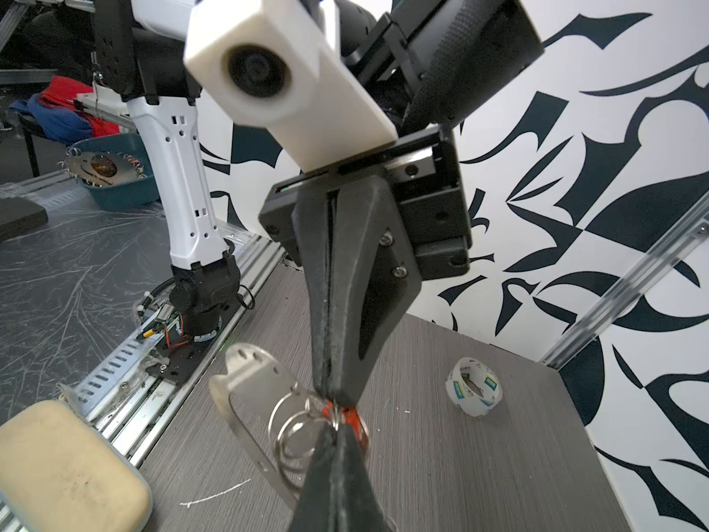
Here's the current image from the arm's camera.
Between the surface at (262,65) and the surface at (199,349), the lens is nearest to the surface at (262,65).
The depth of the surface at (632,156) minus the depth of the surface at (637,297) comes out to -94 mm.
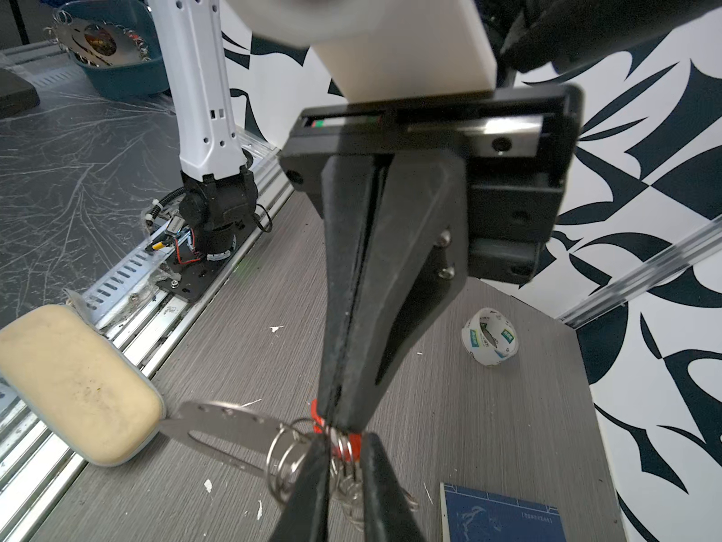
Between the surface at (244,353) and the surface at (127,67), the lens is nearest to the surface at (244,353).
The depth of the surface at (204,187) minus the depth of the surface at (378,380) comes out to 255 mm.
